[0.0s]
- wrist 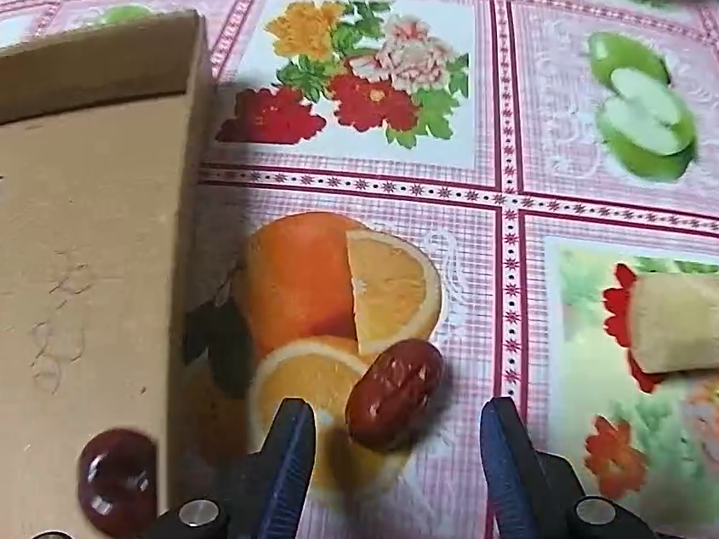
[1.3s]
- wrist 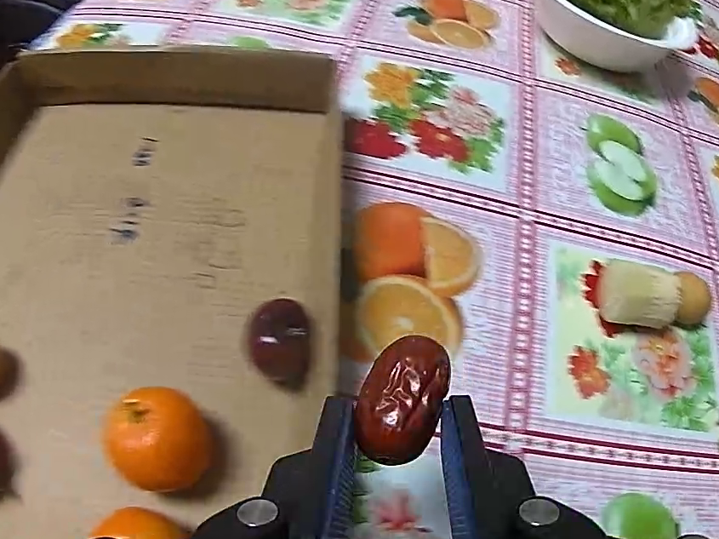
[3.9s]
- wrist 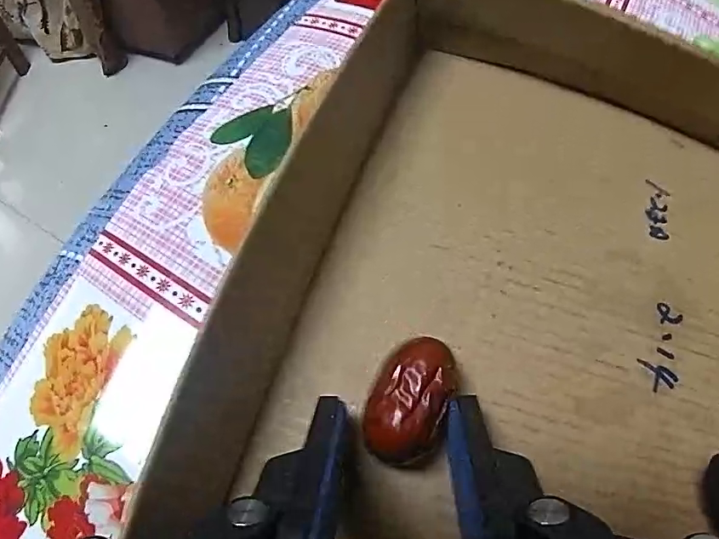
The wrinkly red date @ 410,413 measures 18 mm across.
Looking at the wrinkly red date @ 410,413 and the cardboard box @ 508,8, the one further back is the cardboard box.
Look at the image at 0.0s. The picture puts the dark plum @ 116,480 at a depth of 103 mm.
